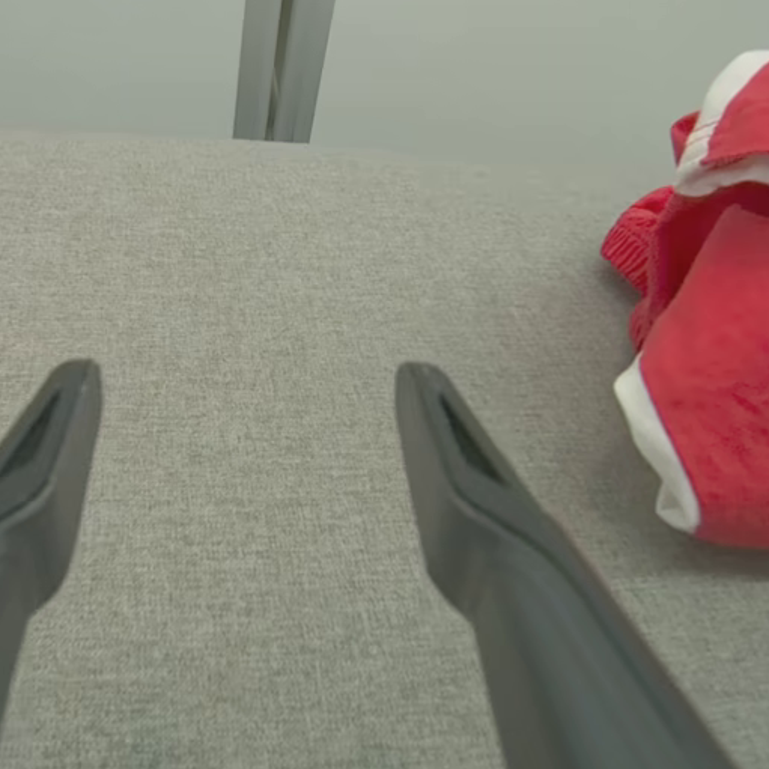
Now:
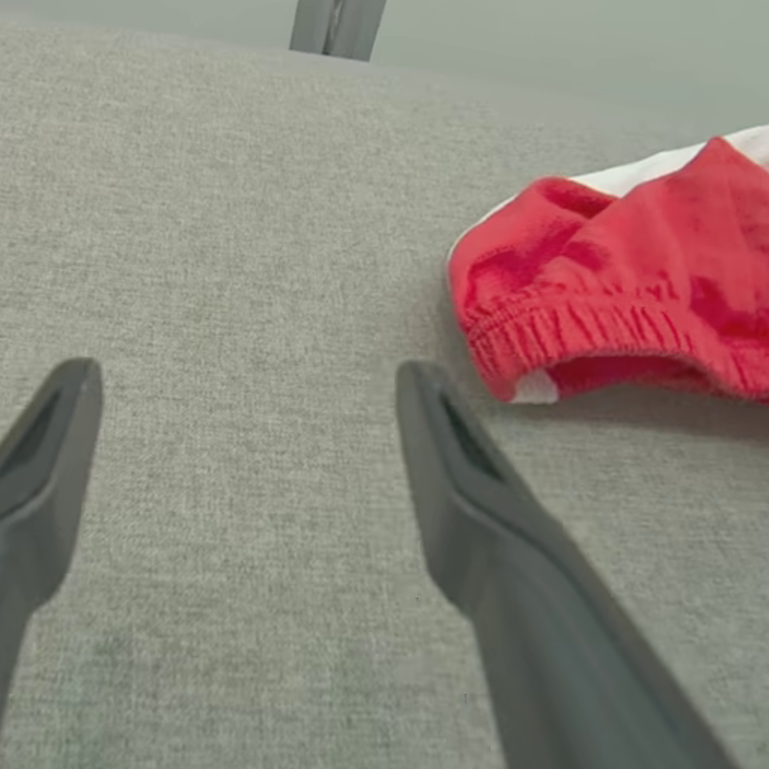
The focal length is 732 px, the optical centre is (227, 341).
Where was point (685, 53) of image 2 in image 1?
[608, 98]
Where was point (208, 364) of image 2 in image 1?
[146, 463]
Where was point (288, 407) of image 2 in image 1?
[223, 497]
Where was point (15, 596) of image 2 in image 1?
on the gripper
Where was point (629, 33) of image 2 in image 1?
[553, 85]
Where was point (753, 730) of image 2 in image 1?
out of view
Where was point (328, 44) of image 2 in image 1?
[270, 119]
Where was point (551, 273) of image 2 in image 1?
moved
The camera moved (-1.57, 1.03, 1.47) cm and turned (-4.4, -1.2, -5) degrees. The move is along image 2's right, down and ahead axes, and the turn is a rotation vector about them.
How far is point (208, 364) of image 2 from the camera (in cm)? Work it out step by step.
Same point in image 1: (146, 463)
Lens distortion: small
Without the rotation = (146, 463) rotated by (4.4, 1.2, 5) degrees = (154, 399)
Shift in x = 154 − 208 = -54 px
Pixels from centre = 154 − 227 = -73 px
Depth = (focal length × move right − pixels from centre × move ahead) ÷ shift = (732 × (-1.57) − (-73) × 1.47) ÷ (-54) = (-1149.24 − (-107.31)) ÷ (-54) = -1041.93 ÷ (-54) = 19.3 cm
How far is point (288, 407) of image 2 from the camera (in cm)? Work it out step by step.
Same point in image 1: (223, 497)
Lens distortion: small
Without the rotation = (223, 497) rotated by (4.4, 1.2, 5) degrees = (227, 439)
Shift in x = 227 − 288 = -61 px
Pixels from centre = 227 − 227 = 0 px
Depth = (focal length × move right − pixels from centre × move ahead) ÷ shift = (732 × (-1.57) − 0 × 1.47) ÷ (-61) = (-1149.24 − 0) ÷ (-61) = -1149.24 ÷ (-61) = 18.8 cm
